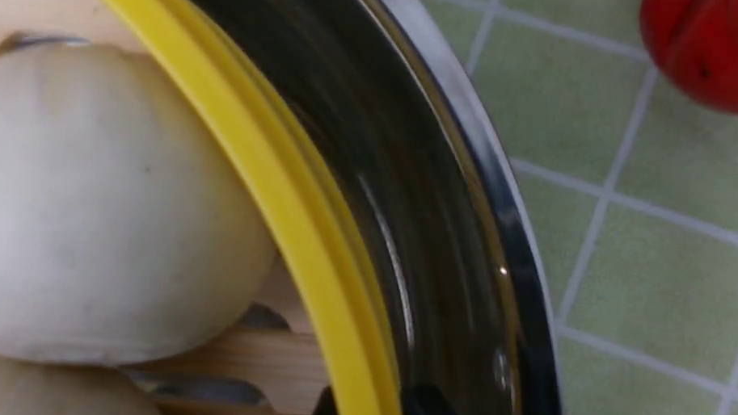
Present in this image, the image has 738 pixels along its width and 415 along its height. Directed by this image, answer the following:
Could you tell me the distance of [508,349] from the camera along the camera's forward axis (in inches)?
5.48

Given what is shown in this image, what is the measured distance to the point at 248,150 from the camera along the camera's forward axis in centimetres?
8.0

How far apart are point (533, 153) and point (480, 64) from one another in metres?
0.03

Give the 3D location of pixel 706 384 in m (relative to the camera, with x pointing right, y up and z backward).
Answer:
(0.090, -0.048, -0.197)

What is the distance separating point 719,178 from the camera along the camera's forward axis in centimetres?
20.1

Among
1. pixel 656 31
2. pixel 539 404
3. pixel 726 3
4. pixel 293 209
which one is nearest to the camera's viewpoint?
pixel 293 209

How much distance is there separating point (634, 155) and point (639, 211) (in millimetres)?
16

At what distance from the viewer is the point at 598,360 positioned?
20.1cm

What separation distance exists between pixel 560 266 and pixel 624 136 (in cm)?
3.9

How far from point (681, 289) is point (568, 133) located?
0.05m

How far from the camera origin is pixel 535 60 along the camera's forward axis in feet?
0.69

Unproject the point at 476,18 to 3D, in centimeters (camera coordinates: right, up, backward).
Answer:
(3.0, 5.3, -21.2)

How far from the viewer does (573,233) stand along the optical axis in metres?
0.20

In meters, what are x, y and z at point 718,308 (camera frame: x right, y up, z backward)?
(0.093, -0.027, -0.198)

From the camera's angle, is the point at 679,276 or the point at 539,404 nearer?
the point at 539,404

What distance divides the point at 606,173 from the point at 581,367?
0.05 meters

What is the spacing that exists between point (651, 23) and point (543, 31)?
0.113 ft

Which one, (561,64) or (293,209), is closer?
(293,209)

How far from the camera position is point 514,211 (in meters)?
0.14

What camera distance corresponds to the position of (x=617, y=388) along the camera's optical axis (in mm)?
199

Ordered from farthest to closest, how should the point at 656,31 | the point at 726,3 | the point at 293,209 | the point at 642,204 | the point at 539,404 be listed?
the point at 642,204, the point at 656,31, the point at 726,3, the point at 539,404, the point at 293,209

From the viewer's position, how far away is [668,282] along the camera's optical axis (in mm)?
200

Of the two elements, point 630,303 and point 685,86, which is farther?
point 630,303
